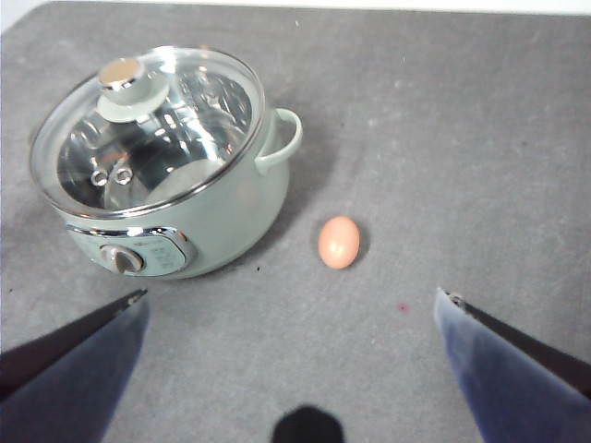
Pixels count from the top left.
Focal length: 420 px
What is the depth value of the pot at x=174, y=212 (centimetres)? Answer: 36.0 cm
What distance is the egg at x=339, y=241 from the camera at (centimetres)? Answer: 42.0 cm
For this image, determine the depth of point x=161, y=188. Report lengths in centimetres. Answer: 51.7 cm
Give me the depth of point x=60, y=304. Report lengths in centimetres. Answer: 47.3 cm
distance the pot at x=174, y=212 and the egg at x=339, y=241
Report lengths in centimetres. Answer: 16.1 cm
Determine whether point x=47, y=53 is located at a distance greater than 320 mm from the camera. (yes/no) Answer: Yes
